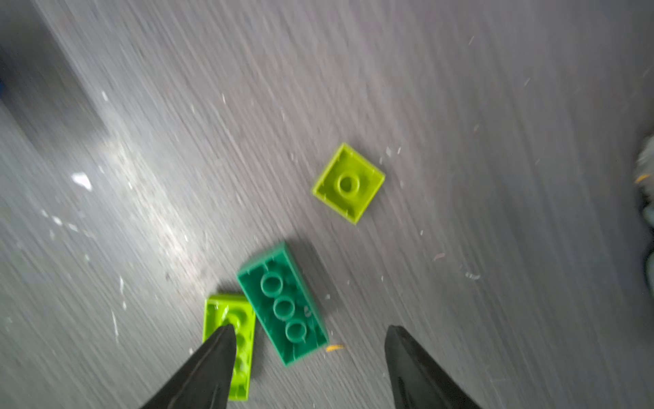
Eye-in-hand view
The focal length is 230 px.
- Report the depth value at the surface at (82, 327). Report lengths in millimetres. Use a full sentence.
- The surface at (82, 327) sits 150 mm from the camera.
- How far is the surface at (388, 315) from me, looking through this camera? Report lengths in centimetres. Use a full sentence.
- Along the camera's viewing axis, the surface at (388, 315) is 17.1 cm out.
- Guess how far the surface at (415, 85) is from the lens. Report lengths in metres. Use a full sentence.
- The distance between the lens and the surface at (415, 85) is 0.153 m.
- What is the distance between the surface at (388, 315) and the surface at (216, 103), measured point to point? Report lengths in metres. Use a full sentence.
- A string stretched from the surface at (388, 315) to the surface at (216, 103) would measure 0.181 m.
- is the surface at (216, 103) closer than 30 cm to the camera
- Yes.
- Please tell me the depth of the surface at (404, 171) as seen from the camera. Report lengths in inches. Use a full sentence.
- The depth of the surface at (404, 171) is 6.3 in.
